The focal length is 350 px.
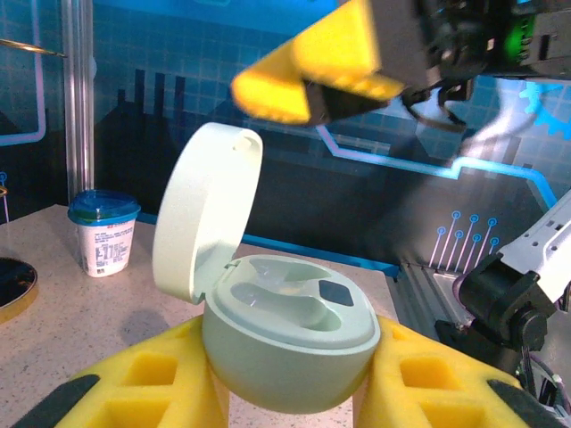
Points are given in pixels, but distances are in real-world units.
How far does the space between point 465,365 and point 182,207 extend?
0.064 metres

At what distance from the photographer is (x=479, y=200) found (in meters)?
0.686

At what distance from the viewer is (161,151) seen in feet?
2.427

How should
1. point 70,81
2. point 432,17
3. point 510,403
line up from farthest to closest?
point 70,81 > point 432,17 > point 510,403

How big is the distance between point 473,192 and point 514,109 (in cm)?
16.6

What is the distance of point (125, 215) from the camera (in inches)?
19.52

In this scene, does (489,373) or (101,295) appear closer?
(489,373)

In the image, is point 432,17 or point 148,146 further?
point 148,146

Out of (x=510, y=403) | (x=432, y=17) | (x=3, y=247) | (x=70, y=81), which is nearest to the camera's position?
(x=510, y=403)

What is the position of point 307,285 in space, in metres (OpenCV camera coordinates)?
(0.006, 0.019, 0.091)

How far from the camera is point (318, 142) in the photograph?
0.693 meters

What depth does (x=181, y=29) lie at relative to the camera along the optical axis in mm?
661

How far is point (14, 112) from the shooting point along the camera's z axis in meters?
0.598

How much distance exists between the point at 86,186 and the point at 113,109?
18.4 centimetres

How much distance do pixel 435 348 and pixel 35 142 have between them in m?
0.786

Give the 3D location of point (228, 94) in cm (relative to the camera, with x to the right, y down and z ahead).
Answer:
(-11.2, -23.7, 68.6)

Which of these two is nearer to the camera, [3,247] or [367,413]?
[367,413]

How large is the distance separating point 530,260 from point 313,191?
1.369 feet

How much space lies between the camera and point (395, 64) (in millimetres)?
165

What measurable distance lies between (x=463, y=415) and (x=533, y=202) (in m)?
0.773

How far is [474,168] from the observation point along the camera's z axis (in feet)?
2.199

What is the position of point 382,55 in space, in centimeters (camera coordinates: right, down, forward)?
(4.5, -7.3, 16.0)

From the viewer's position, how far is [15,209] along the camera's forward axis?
0.642 meters
